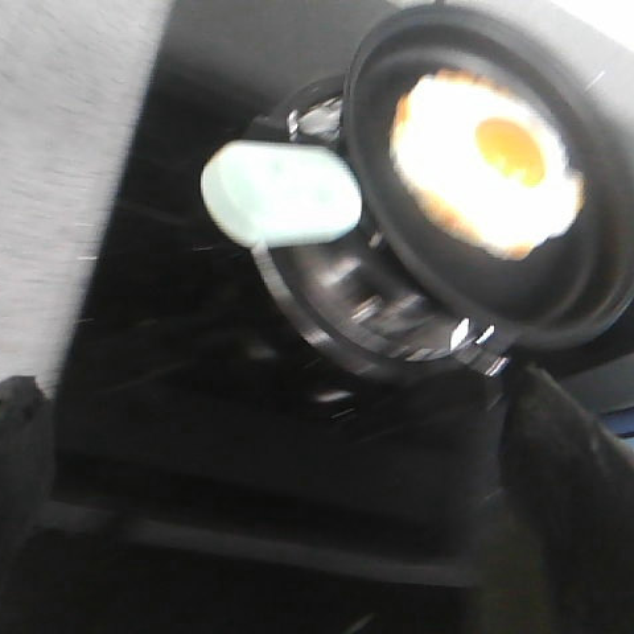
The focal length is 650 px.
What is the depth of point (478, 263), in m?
0.282
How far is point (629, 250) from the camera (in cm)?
31.5
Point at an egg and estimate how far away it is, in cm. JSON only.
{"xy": [480, 161], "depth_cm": 30.3}
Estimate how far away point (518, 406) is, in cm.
10.2
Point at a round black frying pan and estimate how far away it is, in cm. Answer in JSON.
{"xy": [556, 297], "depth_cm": 30.2}
